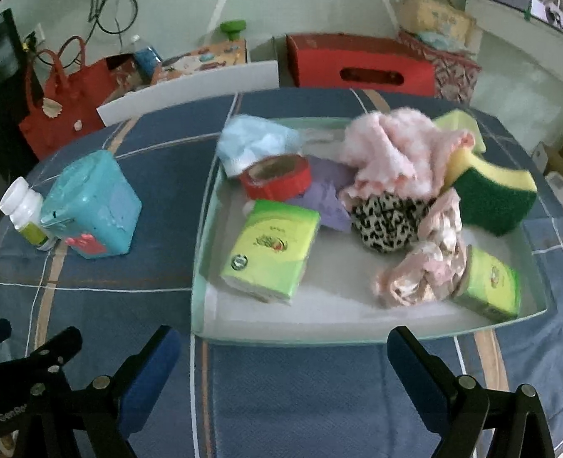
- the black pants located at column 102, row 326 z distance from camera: black pants not visible
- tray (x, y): column 325, row 328
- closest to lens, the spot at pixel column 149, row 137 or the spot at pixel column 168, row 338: the spot at pixel column 168, row 338
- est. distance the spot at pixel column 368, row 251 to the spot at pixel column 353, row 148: 0.086 m
